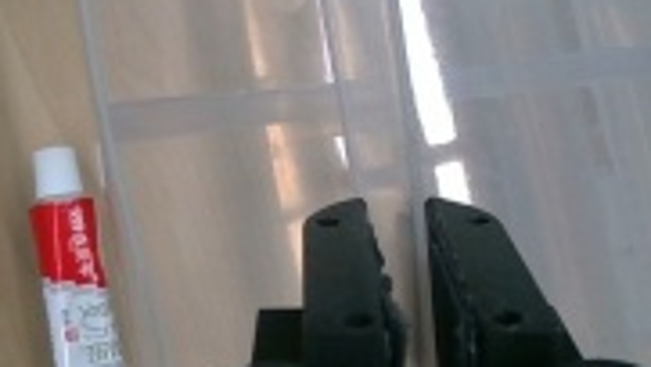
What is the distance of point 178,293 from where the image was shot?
0.27 meters

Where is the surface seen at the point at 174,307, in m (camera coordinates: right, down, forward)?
(-0.053, 0.044, 0.273)

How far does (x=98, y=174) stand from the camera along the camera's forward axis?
273 mm

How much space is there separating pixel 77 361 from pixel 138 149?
0.257 ft

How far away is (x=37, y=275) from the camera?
260mm

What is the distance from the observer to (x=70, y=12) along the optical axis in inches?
11.03

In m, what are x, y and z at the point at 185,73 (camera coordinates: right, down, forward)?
(-0.052, -0.041, 0.293)

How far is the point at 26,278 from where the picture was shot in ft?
0.85

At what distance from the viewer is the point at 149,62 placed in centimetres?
28.8

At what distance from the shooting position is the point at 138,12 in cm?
28.9

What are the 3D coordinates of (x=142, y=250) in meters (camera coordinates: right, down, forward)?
(-0.064, 0.023, 0.273)

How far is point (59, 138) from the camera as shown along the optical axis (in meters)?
0.27

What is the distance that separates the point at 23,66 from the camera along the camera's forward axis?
0.889ft
